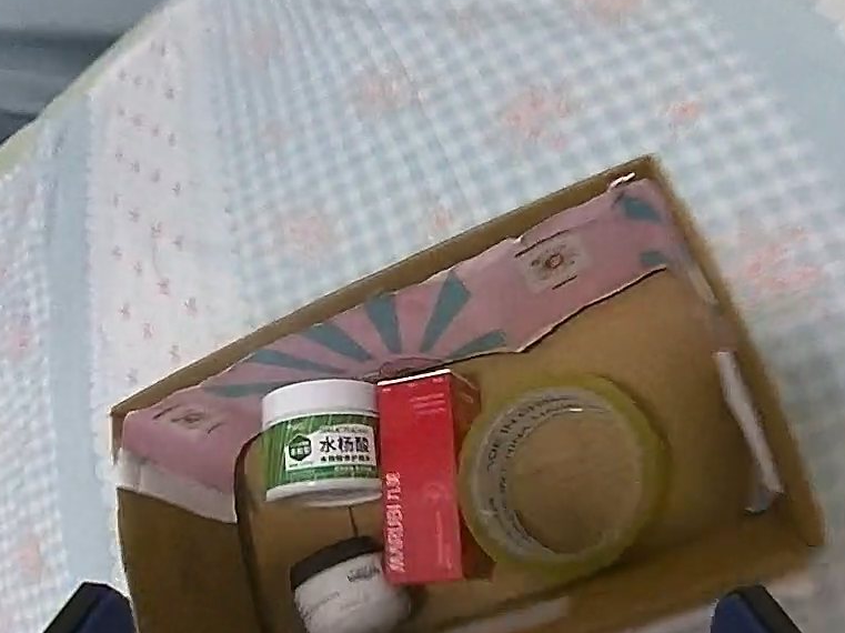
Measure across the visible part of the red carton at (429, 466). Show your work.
Physical size ~ 10.0 cm
Endpoints: (424, 374), (437, 582)
Size in pixels = sqrt((437 - 424)**2 + (582 - 374)**2) = 208 px
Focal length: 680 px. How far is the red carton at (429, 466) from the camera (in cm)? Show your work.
Distance from the camera = focal length * physical size / size in pixels = 680 * 10.0 / 208 = 32.7 cm
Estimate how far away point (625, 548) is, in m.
0.28
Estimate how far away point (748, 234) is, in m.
0.31
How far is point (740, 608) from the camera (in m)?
0.10
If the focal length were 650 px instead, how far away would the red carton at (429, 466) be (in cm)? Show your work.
Distance from the camera = focal length * physical size / size in pixels = 650 * 10.0 / 208 = 31.2 cm
